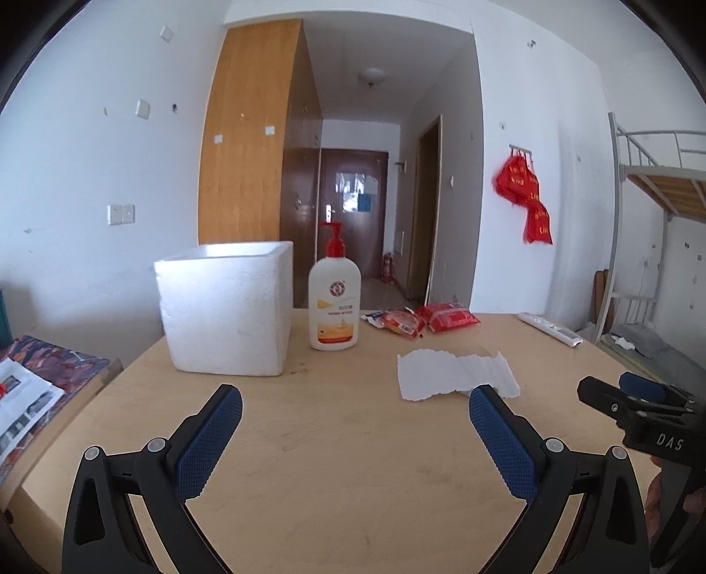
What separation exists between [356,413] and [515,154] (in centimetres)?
189.5

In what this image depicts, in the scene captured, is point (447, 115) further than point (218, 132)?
Yes

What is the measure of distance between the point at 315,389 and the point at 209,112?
6.329 ft

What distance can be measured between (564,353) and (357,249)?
3.816m

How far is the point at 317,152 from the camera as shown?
10.647ft

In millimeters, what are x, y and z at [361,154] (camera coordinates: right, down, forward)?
(105, -2296, 3630)

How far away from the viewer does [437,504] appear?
170 mm

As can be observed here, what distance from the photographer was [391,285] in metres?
3.922

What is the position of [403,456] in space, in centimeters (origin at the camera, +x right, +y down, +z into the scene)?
(4.6, 14.0, 22.5)

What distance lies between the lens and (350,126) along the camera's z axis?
3.477 meters

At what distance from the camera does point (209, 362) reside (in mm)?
325

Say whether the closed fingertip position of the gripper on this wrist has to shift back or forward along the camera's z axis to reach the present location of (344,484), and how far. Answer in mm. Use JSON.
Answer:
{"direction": "forward", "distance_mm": 62}

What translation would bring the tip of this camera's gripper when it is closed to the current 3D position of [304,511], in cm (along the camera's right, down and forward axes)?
(-3.8, 12.1, 3.3)

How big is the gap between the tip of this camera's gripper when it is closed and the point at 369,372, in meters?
0.245

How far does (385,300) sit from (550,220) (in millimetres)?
2071

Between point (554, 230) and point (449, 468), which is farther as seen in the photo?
point (554, 230)

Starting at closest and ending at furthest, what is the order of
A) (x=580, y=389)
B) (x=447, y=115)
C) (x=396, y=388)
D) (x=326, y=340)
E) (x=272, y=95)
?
1. (x=580, y=389)
2. (x=396, y=388)
3. (x=326, y=340)
4. (x=272, y=95)
5. (x=447, y=115)

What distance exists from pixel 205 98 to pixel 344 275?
1843 millimetres

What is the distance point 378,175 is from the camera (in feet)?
12.285

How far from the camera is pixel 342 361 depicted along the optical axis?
394 millimetres

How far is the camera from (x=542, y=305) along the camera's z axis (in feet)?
5.671

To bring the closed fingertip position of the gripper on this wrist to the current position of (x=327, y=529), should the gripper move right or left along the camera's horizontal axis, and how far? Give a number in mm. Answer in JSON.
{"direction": "left", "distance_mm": 20}

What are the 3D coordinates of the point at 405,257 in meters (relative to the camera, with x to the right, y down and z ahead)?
(0.643, -0.628, 3.347)

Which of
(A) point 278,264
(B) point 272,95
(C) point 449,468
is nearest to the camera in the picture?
(C) point 449,468

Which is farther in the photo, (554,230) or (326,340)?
(554,230)

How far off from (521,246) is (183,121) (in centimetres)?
229.3

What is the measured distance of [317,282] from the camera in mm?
387
